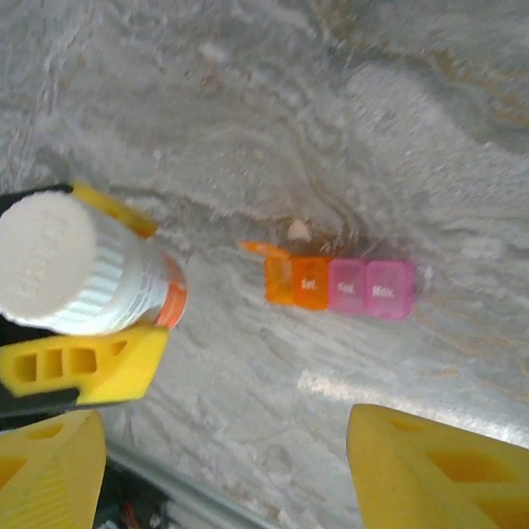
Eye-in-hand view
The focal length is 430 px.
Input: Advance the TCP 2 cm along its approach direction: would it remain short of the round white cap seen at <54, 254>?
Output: Yes.
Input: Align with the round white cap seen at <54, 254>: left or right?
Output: left
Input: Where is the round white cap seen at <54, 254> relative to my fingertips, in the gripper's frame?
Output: Left: 5.0 cm, up: 2.0 cm and forward: 4.8 cm.
